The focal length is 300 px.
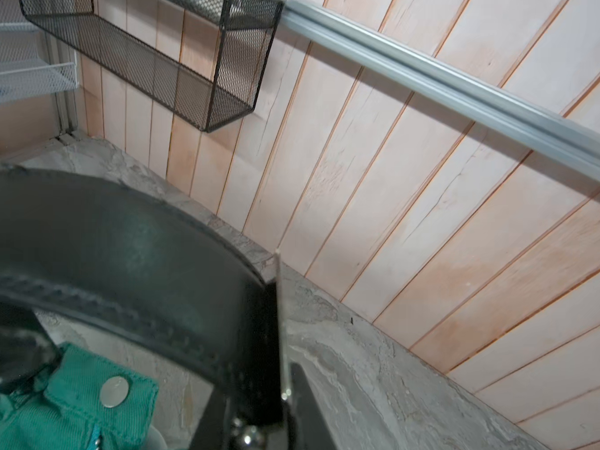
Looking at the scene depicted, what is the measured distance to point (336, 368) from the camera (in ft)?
1.57

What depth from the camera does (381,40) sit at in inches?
13.53

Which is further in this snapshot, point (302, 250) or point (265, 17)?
point (302, 250)

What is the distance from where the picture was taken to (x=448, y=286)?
485mm

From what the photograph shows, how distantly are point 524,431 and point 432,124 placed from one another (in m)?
0.48

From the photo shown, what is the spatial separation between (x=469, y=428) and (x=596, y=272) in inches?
10.72

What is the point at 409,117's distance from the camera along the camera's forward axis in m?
0.41

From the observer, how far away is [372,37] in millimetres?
344

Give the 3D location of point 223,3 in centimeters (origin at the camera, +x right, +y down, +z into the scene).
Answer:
(-7.2, -19.3, 26.3)

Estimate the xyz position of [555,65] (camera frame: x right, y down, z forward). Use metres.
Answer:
(0.252, -0.149, 0.327)

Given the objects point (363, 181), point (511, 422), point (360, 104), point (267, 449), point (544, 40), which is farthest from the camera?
point (511, 422)

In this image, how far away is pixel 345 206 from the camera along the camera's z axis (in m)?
0.50

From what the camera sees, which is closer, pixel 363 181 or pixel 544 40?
pixel 544 40

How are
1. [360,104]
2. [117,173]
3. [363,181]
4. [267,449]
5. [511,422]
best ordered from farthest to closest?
[117,173] > [511,422] > [363,181] > [360,104] > [267,449]

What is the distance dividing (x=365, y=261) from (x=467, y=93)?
10.76 inches

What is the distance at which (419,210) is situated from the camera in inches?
17.96

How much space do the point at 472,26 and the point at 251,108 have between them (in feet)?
0.88

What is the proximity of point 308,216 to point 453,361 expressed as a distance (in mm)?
323

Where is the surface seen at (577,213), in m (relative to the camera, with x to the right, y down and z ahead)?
(0.313, -0.014, 0.383)

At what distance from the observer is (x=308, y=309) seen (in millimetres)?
533

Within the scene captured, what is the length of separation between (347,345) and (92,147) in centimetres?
64.5

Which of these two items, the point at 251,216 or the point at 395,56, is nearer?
the point at 395,56

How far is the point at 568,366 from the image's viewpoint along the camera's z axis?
0.46m
